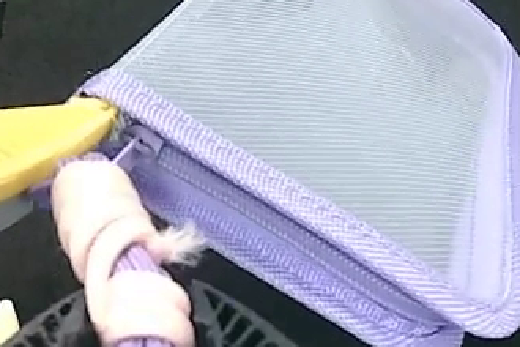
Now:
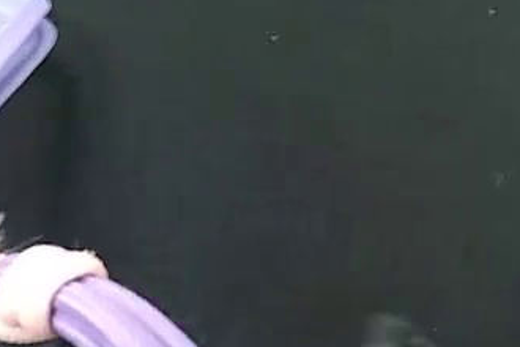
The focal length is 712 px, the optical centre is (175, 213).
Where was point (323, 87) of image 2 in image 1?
out of view
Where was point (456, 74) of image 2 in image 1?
out of view
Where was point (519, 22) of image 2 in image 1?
out of view
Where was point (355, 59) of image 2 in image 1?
out of view
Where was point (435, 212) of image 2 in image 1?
out of view
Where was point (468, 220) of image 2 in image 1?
out of view
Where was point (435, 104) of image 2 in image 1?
out of view
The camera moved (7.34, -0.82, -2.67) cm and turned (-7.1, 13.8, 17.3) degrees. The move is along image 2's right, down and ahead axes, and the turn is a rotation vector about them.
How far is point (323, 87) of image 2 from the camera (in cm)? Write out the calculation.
In image 1: out of view, so can't triangulate
Estimated depth: about 34.4 cm
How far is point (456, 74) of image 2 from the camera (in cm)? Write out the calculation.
In image 1: out of view, so can't triangulate
Estimated depth: about 35.5 cm
